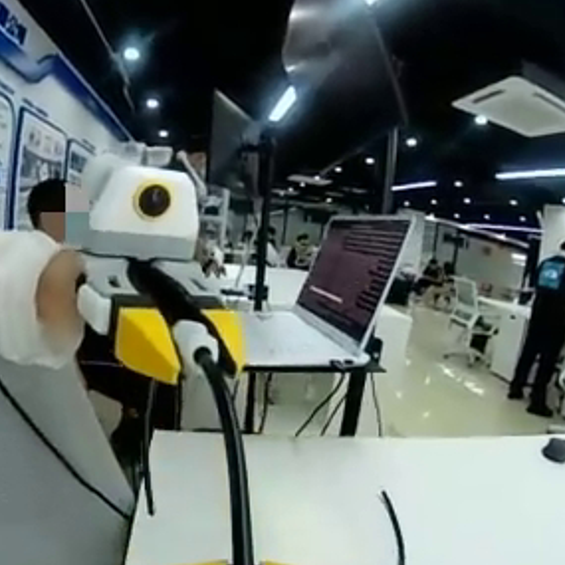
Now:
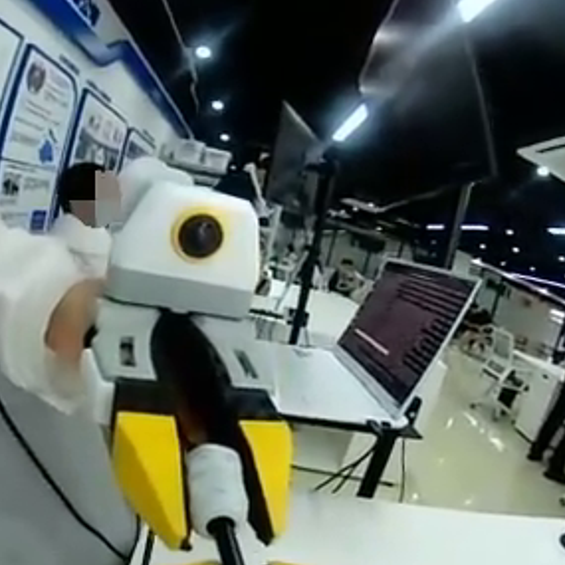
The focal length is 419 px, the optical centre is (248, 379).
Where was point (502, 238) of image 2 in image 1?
[452, 191]
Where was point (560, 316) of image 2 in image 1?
[521, 259]
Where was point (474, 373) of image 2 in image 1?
[443, 325]
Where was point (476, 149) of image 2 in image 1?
[391, 102]
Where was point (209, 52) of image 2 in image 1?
[137, 53]
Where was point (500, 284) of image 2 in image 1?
[457, 237]
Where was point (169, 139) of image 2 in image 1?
[109, 145]
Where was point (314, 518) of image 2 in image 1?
[295, 458]
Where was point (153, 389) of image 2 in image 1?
[137, 298]
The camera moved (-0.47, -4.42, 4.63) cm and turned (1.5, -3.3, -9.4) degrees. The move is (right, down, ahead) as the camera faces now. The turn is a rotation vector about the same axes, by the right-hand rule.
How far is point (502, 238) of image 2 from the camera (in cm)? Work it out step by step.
In image 1: (452, 191)
Lens distortion: too large to triangulate
Depth ≈ 464.6 cm
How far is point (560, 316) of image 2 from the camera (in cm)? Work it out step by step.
In image 1: (521, 259)
Lens distortion: too large to triangulate
Depth ≈ 453.9 cm
